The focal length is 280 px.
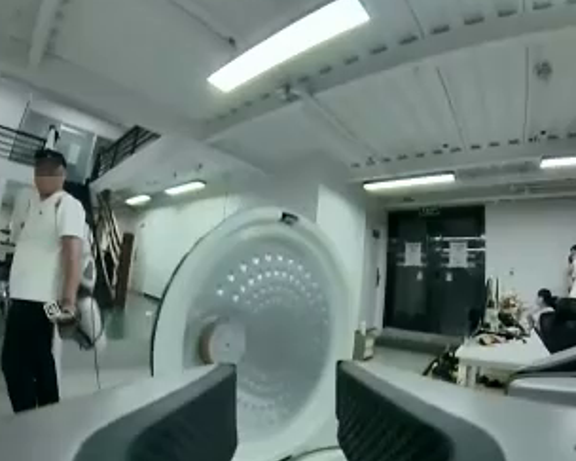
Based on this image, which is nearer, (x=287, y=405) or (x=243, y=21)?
(x=287, y=405)

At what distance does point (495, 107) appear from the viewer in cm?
230.6

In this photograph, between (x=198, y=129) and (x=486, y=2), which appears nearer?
(x=486, y=2)

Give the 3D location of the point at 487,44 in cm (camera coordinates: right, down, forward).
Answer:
(130.1, -119.9, 143.0)

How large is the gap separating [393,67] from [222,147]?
2.412m

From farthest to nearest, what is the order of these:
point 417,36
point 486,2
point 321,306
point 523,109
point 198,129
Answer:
point 198,129 > point 523,109 > point 417,36 > point 486,2 > point 321,306

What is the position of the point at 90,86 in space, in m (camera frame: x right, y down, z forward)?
(-1.986, -1.447, 2.331)

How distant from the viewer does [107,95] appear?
2.476 meters

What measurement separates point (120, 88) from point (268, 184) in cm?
235.5

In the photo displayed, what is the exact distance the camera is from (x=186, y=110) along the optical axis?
303.0cm

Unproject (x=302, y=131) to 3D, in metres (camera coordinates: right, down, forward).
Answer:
(0.175, -1.197, 3.343)

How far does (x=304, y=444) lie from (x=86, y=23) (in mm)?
2847

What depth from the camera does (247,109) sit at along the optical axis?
112.38 inches

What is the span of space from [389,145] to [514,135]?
1509 mm

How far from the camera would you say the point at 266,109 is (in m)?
2.664

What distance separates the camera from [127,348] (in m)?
2.714

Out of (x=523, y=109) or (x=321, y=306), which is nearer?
(x=321, y=306)

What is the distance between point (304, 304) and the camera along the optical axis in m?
0.321

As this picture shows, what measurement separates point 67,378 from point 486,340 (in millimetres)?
3484

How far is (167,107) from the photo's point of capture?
9.694 feet

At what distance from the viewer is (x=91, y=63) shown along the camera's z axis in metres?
2.151

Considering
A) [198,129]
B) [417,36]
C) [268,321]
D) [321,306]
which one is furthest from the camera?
[198,129]

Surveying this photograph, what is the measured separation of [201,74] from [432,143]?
2.746 meters
